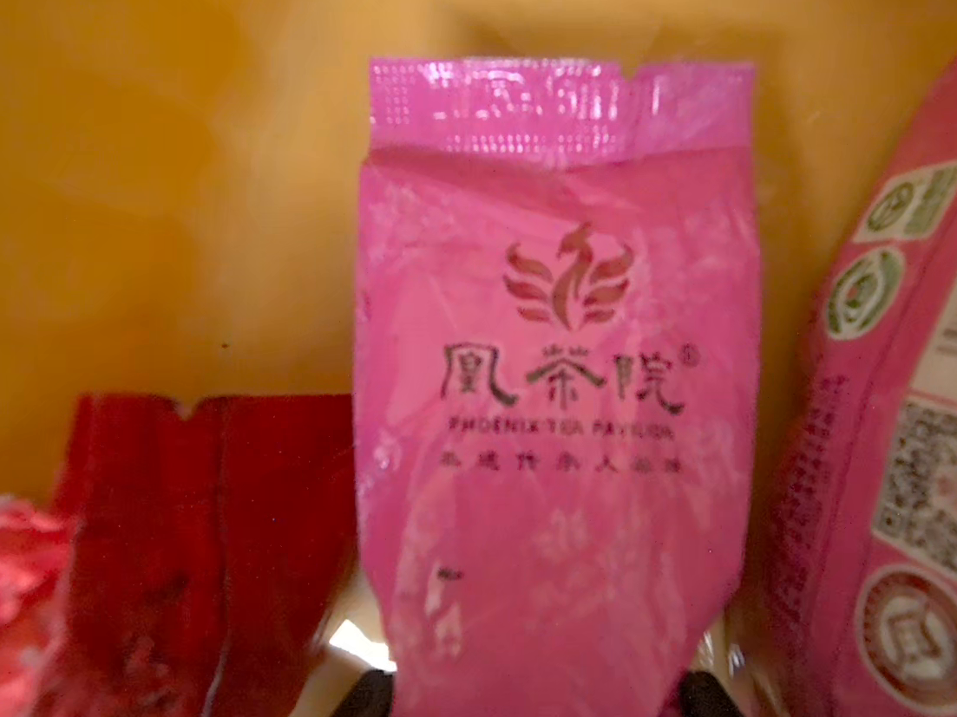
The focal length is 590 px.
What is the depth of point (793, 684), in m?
0.089
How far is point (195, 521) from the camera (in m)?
0.074
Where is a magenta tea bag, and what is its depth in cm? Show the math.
Pixel: (559, 328)
Opposite edges: (358, 471), (748, 475)
Size in the image = √((748 − 358)² + (475 − 471)²) = 390 px
Physical size ≈ 4.9 cm
Depth = focal length × physical size / size in the image = 590 × 4.9 / 390 = 7.4 cm
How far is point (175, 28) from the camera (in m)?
0.080
